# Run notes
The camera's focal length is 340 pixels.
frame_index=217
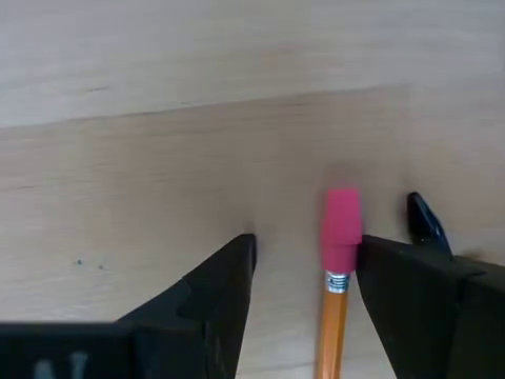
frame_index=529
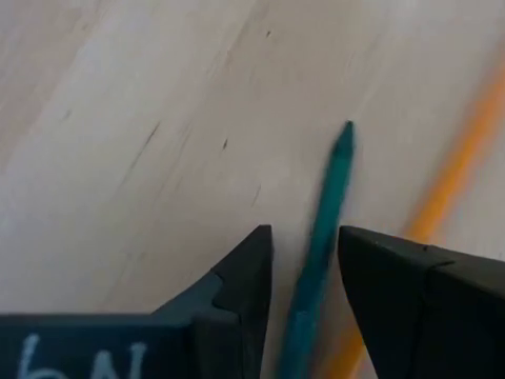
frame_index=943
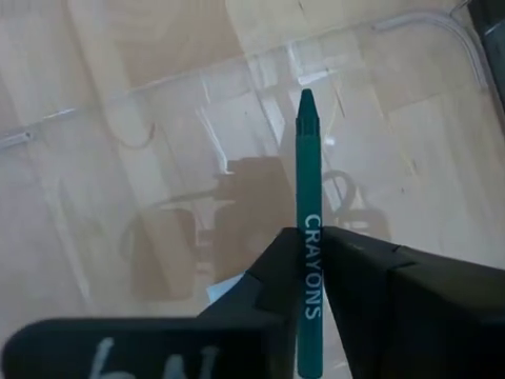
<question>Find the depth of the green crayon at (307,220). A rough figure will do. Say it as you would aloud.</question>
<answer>Ten centimetres.</answer>
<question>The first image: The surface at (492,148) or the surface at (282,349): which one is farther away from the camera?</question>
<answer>The surface at (282,349).</answer>
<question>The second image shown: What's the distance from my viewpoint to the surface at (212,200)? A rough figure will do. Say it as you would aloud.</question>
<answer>Eleven centimetres.</answer>
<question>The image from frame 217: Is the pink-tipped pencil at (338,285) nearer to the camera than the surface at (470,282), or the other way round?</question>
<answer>The surface at (470,282).</answer>
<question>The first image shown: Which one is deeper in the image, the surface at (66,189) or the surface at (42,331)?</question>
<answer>The surface at (66,189).</answer>
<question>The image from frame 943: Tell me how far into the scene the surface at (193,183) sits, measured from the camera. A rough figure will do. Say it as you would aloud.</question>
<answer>Fourteen centimetres.</answer>
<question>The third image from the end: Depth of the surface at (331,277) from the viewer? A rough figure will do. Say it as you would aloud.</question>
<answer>Ten centimetres.</answer>
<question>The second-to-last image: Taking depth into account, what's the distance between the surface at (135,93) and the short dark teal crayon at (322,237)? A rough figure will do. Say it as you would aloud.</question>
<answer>Eight centimetres.</answer>
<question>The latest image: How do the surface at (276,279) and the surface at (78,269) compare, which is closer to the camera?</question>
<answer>The surface at (276,279).</answer>
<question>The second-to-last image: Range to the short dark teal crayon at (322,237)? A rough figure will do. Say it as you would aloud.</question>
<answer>Eleven centimetres.</answer>
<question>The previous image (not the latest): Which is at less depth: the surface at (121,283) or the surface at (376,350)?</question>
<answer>The surface at (376,350).</answer>
